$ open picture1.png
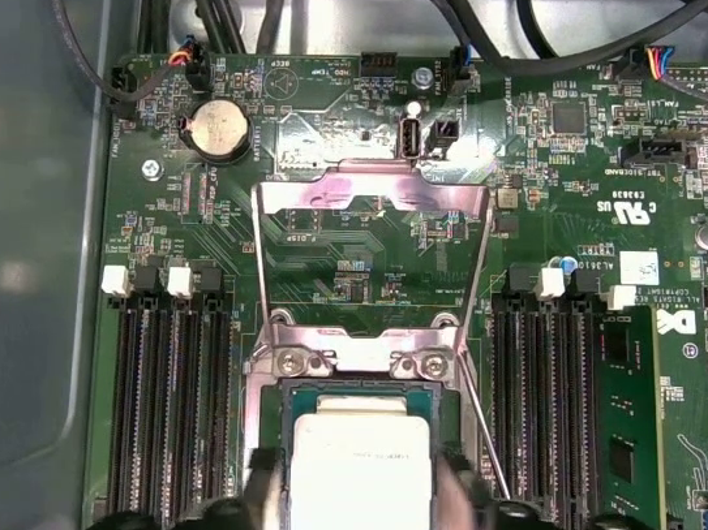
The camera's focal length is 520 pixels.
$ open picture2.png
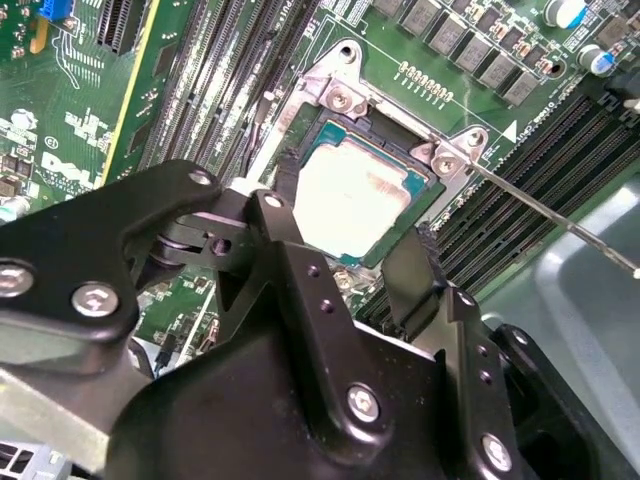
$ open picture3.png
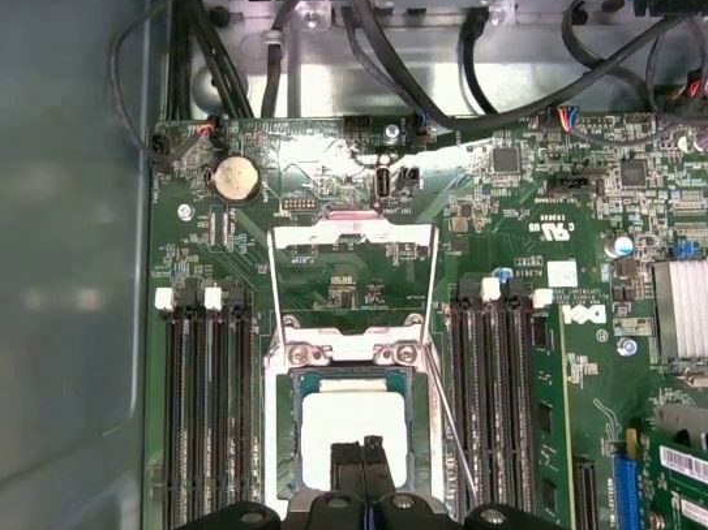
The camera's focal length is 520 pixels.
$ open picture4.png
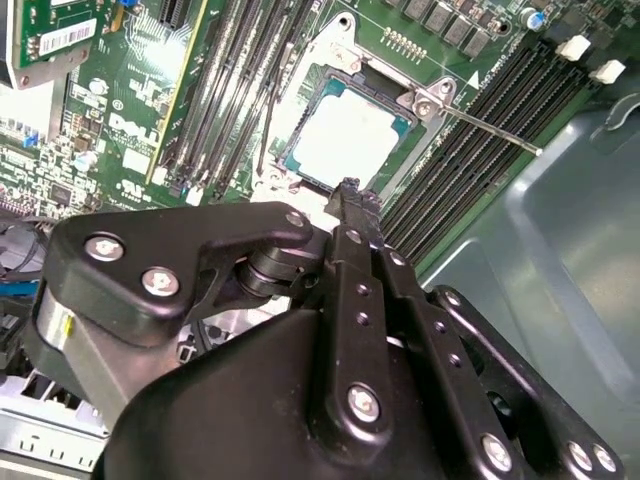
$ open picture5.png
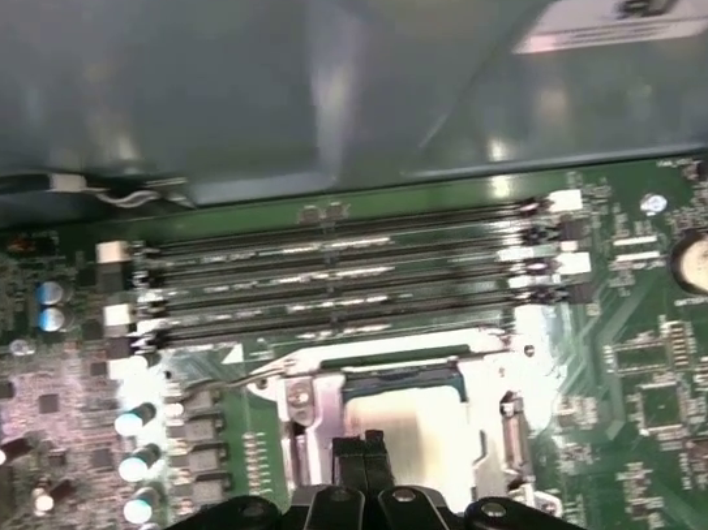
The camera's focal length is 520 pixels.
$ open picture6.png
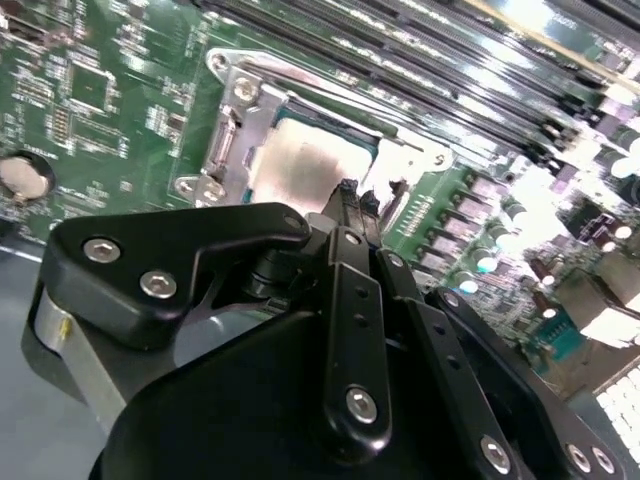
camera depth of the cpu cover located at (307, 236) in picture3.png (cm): 22.9
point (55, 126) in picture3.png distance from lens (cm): 15.6
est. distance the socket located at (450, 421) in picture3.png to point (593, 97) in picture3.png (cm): 17.2
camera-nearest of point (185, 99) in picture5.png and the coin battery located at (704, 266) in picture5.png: point (185, 99) in picture5.png
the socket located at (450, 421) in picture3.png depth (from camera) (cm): 22.1
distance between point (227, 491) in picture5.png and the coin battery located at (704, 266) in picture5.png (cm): 18.3
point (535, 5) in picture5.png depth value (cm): 6.9
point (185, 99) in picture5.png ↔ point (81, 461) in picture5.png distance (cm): 14.3
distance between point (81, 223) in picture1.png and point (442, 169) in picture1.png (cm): 12.3
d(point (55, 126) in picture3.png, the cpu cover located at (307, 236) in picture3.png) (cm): 10.7
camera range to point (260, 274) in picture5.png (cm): 17.9
